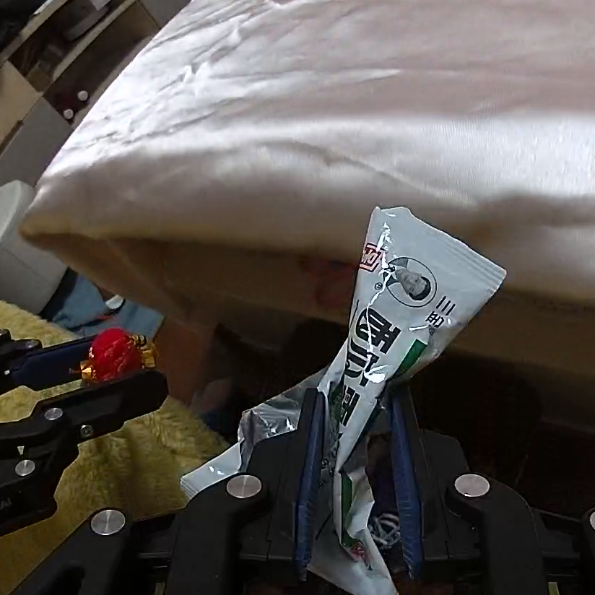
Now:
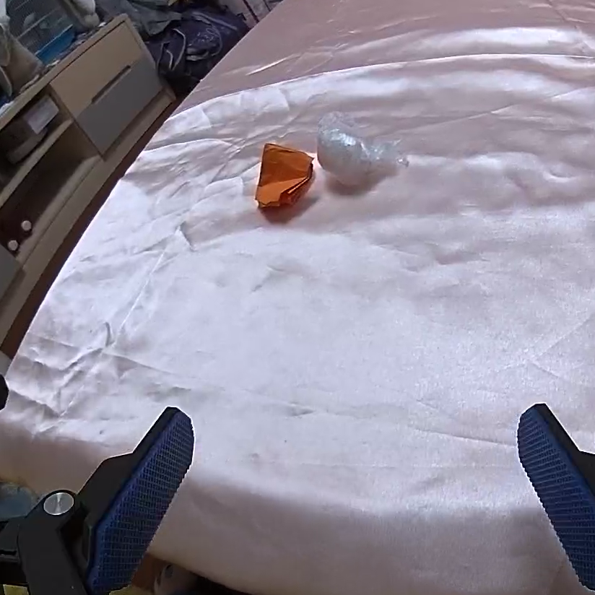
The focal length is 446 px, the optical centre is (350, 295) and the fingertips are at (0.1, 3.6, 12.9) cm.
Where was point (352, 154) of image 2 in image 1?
out of view
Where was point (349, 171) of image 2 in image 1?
out of view
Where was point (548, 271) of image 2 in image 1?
out of view
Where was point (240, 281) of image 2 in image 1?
[329, 13]
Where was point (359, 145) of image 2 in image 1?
out of view
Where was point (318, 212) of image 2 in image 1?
out of view
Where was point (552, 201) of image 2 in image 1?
out of view
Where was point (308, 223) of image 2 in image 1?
out of view
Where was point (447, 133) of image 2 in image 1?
out of view
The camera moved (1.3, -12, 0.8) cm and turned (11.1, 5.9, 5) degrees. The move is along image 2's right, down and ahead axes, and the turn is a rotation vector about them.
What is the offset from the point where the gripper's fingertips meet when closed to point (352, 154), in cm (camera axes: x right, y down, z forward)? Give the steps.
Match in image 1: out of view, so can't triangulate
Estimated depth: about 26.3 cm
Right of the camera: about 0.1 cm
Down from the camera: about -8.6 cm
From the fingertips = (right, down, depth) - fingertips = (0.1, -8.6, 26.3) - (0.1, 3.6, 12.9) = (0.0, -12.2, 13.4) cm
Is that point where the fingertips would close? no
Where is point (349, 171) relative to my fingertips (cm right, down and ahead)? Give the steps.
Match in image 1: out of view, so can't triangulate
Estimated depth: about 27.0 cm
Right of the camera: about -0.1 cm
Down from the camera: about -7.7 cm
From the fingertips = (right, down, depth) - fingertips = (-0.1, -7.7, 27.0) - (0.1, 3.6, 12.9) = (-0.2, -11.3, 14.1) cm
Is that point where the fingertips would close? no
